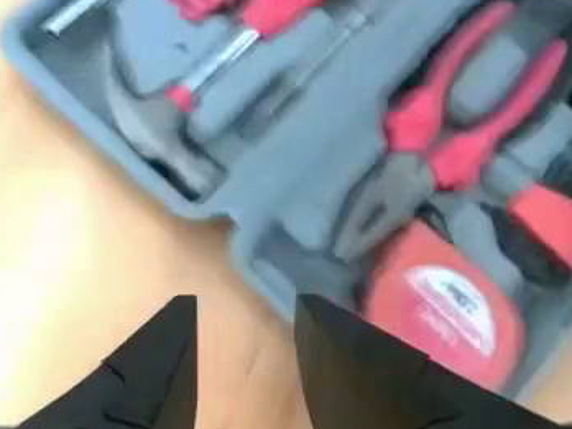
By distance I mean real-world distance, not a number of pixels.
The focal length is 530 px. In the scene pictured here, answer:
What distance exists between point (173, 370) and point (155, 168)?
0.16 metres

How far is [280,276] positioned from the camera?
225 millimetres

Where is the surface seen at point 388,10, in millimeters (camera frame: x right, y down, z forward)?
(45, -93, 256)

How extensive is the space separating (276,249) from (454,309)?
2.95 inches

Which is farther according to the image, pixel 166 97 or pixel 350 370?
pixel 166 97

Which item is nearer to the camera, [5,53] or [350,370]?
[350,370]

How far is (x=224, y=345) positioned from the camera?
22.4 cm

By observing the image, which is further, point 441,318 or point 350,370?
point 441,318

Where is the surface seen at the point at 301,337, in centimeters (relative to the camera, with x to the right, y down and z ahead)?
(0.3, 2.4, 10.3)

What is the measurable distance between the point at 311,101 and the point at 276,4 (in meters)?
0.05

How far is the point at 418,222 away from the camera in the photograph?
0.24 m

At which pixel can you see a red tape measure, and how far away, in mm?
[438,306], 227 mm

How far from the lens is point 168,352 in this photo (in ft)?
0.25

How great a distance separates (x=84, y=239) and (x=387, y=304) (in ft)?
0.42

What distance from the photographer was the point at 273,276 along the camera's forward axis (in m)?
0.22

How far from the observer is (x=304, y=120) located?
0.23m

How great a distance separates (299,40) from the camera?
0.802 feet

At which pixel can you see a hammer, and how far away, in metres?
(156,135), 0.221 metres

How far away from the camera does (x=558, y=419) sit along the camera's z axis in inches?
9.79
